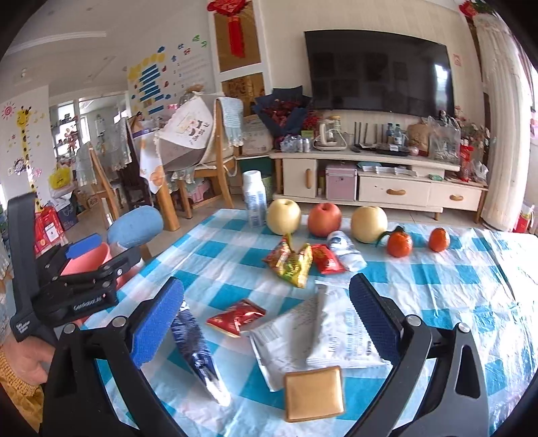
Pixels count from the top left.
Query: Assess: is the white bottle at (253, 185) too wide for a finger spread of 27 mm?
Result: yes
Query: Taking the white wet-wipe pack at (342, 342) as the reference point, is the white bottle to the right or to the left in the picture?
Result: left
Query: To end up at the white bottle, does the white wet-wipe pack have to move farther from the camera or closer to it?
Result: farther
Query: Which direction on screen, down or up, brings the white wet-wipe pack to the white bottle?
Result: up
